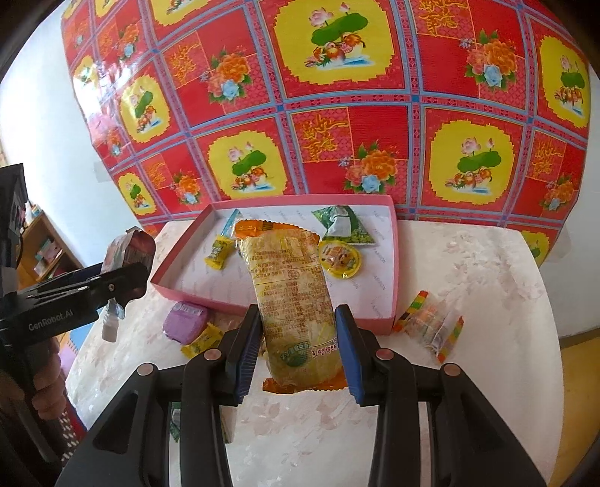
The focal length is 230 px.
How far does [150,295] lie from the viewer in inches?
10.84

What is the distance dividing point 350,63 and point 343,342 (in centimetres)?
24.0

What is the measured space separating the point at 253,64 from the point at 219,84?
5.1 cm

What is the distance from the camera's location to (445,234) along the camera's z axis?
242 millimetres

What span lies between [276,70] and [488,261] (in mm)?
313

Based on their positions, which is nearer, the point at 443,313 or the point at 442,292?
the point at 443,313

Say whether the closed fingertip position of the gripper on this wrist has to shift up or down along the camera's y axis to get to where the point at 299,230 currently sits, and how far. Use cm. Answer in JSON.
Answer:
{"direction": "up", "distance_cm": 4.9}

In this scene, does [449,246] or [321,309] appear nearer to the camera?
[321,309]

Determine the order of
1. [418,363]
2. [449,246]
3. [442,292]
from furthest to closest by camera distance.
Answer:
[449,246]
[442,292]
[418,363]

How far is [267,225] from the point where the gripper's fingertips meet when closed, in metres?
0.056

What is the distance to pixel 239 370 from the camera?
2.79 inches

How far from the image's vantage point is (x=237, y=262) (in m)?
0.282

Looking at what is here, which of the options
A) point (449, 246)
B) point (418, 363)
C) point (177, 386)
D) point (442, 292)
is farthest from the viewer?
point (449, 246)

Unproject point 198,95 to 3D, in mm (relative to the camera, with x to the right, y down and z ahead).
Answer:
(-131, -200, 226)

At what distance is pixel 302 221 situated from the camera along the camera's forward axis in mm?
314

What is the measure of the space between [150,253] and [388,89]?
0.880 ft

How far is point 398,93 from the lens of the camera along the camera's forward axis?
0.177 metres

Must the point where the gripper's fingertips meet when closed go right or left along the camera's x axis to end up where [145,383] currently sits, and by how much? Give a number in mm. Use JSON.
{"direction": "left", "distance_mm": 53}

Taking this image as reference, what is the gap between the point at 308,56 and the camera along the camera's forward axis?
173mm

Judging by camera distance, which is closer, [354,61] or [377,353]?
[377,353]

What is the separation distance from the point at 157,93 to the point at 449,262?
1.434ft

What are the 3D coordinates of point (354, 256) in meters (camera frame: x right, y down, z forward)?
(0.055, 0.005, 0.230)

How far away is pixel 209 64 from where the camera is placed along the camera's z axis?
0.192 m

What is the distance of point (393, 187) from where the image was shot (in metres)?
0.260

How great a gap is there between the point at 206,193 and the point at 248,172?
0.309 ft

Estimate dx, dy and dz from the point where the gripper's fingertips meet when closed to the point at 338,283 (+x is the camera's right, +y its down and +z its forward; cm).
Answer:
(3.7, -0.4, 10.0)

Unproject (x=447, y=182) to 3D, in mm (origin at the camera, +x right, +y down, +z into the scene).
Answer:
(177, -82, 228)
